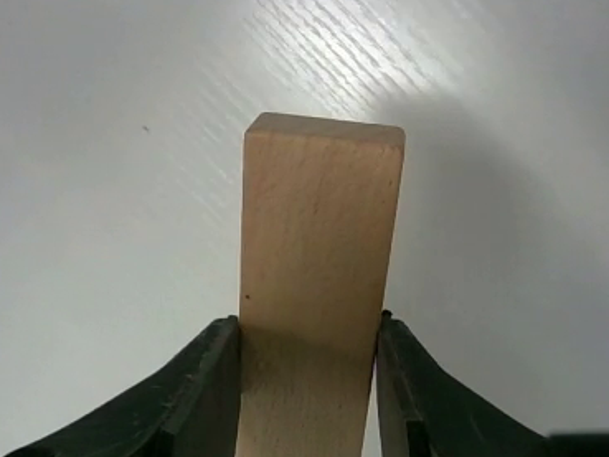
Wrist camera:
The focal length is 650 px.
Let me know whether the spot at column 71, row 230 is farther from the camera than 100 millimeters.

Yes

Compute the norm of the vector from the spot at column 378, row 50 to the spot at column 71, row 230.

About 12.9 centimeters

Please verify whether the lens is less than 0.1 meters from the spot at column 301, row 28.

No

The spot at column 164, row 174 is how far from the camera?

About 22.7 centimeters

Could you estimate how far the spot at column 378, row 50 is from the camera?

About 19.9 centimeters

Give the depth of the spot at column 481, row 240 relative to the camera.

About 20.4 centimeters

